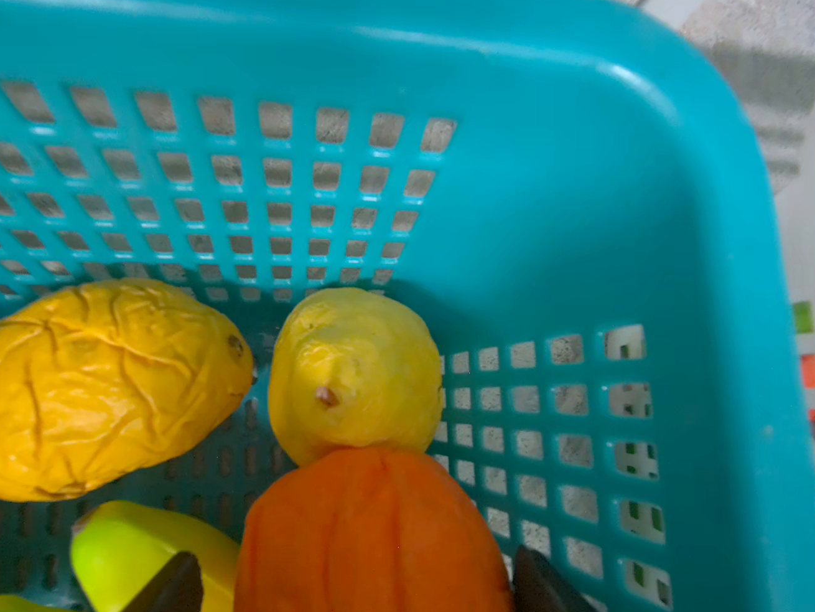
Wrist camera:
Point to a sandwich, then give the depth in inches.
I can't find the sandwich in this picture.
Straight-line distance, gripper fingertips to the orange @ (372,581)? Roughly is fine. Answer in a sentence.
That's about 1 inch.
